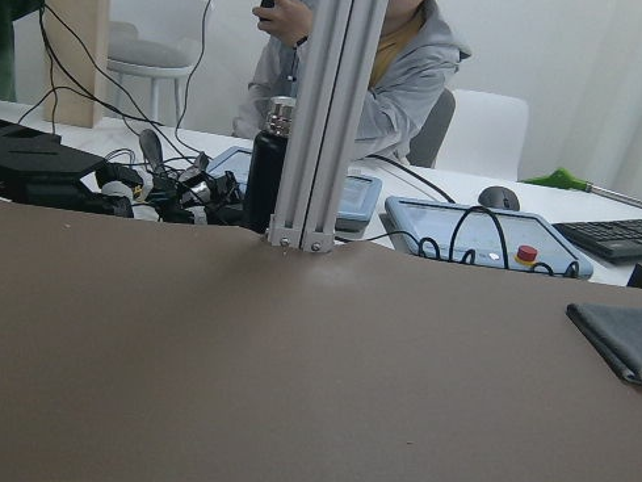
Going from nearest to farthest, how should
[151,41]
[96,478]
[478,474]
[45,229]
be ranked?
[96,478] → [478,474] → [45,229] → [151,41]

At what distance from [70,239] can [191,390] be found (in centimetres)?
23.7

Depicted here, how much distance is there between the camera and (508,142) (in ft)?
7.788

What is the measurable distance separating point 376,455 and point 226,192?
1.834 ft

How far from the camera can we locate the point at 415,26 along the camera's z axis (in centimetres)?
136.5

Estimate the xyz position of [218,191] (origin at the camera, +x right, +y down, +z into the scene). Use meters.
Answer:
(-0.150, -0.073, 0.894)

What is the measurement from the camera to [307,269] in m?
0.610

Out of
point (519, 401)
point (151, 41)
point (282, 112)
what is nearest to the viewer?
point (519, 401)

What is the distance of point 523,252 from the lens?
2.996 ft

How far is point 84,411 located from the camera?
38.6 cm

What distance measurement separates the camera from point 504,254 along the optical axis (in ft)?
2.370

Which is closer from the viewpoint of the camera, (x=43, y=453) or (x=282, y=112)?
(x=43, y=453)

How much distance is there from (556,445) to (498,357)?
10.4 cm

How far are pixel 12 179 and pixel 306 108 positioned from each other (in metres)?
0.321

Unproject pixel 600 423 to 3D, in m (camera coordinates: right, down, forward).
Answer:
(0.218, 0.143, 0.481)

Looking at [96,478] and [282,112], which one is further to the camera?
[282,112]

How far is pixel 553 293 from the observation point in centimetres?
68.0

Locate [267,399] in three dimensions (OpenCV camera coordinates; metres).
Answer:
(-0.038, 0.112, 0.430)

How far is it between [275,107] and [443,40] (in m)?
0.760

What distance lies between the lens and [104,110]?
1230 millimetres

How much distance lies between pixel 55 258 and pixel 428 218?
62.9 cm

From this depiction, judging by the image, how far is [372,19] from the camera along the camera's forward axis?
553 mm

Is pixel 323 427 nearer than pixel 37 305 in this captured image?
Yes
